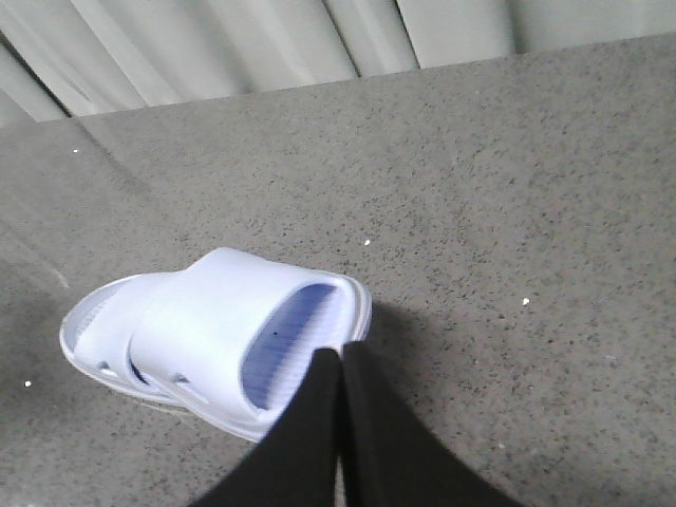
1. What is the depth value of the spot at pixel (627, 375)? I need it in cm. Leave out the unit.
25.7
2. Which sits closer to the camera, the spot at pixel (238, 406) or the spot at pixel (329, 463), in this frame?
spot at pixel (329, 463)
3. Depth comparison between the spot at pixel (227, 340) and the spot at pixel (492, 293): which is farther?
spot at pixel (492, 293)
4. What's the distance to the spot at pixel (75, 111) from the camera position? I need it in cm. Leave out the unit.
88.4
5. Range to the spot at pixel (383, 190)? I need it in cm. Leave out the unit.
42.9
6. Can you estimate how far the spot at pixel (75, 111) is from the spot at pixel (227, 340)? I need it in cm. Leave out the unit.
79.1
